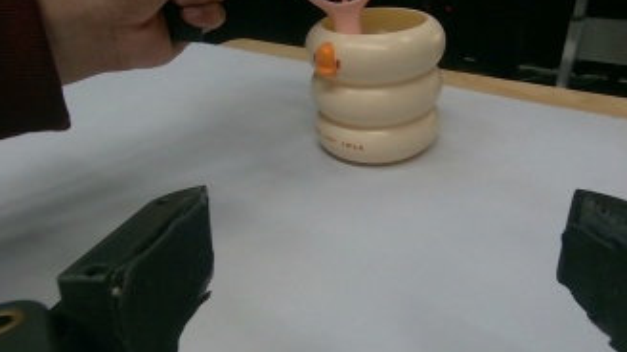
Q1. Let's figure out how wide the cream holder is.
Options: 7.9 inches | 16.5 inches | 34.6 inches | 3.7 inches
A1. 3.7 inches

